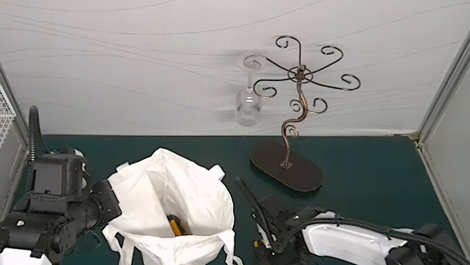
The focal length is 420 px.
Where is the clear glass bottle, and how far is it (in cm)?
(248, 105), 101.6 cm
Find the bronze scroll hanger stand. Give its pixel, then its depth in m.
(271, 160), 1.162 m
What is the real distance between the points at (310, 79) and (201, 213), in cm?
38.3
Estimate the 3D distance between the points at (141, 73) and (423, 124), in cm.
83.4
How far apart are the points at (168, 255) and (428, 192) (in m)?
0.81
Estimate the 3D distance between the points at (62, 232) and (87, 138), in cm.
82.0
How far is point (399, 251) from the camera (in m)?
0.53
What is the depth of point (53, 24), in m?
1.00
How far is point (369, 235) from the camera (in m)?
0.59
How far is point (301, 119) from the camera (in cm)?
99.8
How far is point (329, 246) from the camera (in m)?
0.65
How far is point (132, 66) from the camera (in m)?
1.09
